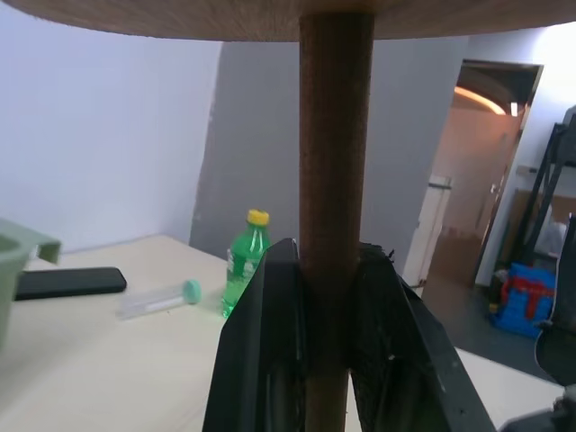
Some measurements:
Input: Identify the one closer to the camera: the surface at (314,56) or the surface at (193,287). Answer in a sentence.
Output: The surface at (314,56) is closer to the camera.
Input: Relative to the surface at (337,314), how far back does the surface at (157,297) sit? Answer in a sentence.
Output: It's 44.0 centimeters farther away.
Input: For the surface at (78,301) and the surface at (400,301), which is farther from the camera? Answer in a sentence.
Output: The surface at (78,301) is the more distant one.
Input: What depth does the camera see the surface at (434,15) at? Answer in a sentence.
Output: It's 6.8 centimeters away.
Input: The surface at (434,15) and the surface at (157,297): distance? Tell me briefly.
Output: approx 52.2 centimeters
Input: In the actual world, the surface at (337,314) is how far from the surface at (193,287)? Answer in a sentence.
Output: It comes to 49.1 centimeters.
